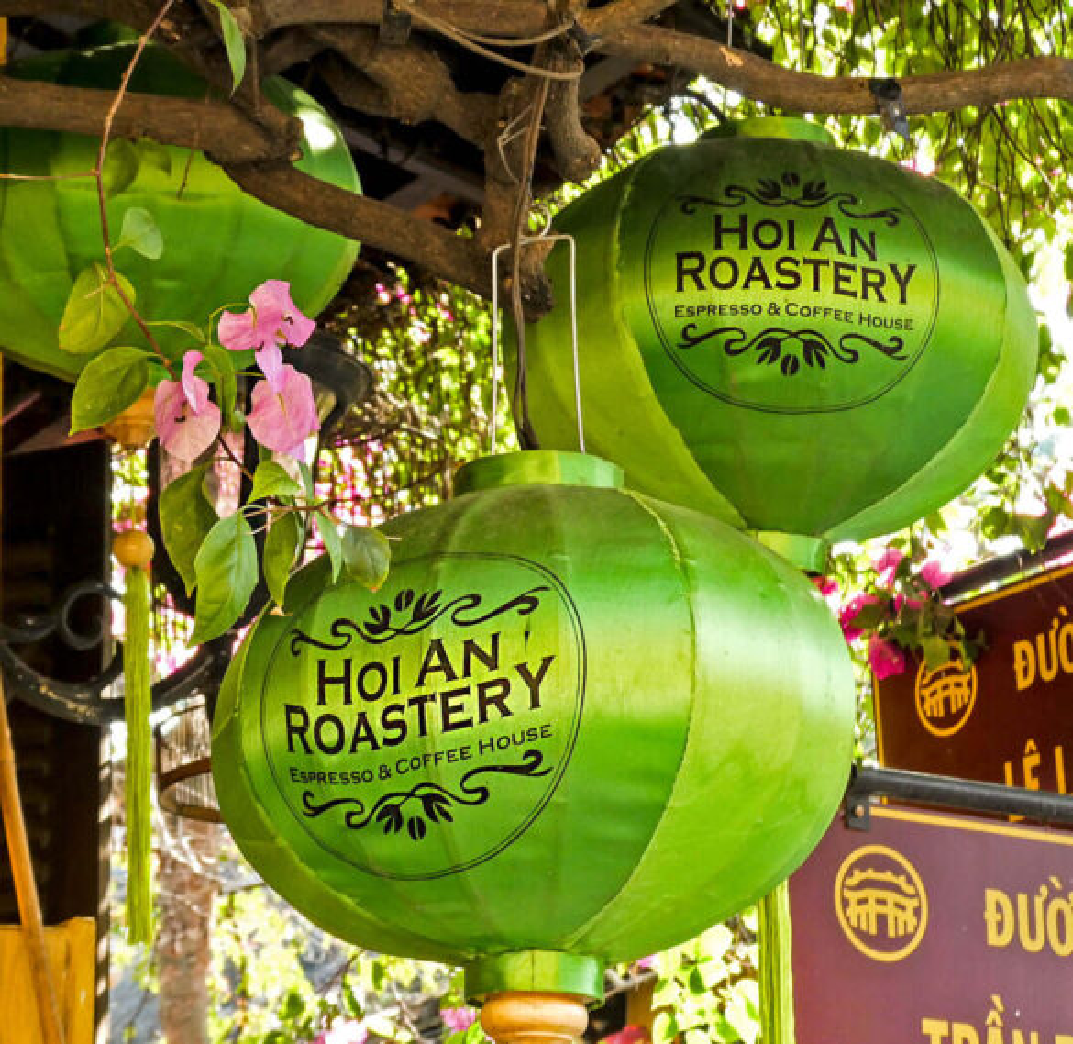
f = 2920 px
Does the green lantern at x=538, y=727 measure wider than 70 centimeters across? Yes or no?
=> no
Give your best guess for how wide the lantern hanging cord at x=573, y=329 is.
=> 6 centimeters
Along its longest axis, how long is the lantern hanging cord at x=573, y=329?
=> 16 centimeters
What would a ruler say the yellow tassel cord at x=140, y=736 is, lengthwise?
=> 29 centimeters
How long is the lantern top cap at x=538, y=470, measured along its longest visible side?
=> 10 centimeters
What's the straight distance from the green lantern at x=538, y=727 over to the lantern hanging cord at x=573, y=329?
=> 45 centimeters
